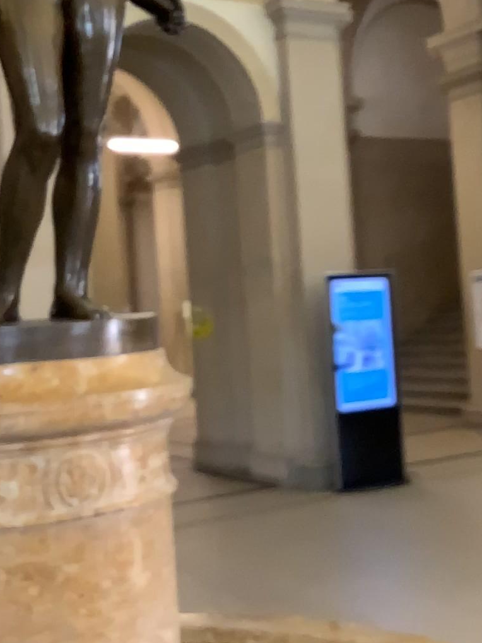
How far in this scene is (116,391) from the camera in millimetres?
1464

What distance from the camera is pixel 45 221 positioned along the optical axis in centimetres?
153

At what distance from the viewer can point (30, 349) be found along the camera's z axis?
1453 mm

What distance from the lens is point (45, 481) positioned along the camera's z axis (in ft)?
4.75

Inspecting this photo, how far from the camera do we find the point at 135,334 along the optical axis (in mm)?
1526

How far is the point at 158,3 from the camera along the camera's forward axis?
171 cm
